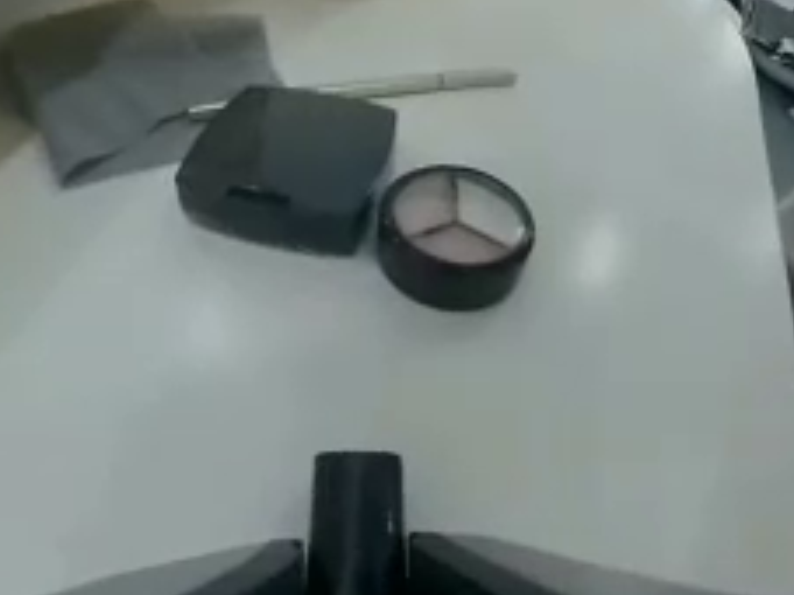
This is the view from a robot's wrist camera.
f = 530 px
<question>the round compact, width</question>
<answer>4.8 centimetres</answer>
<question>From the camera, how far is the small black case?</question>
<answer>17.2 centimetres</answer>
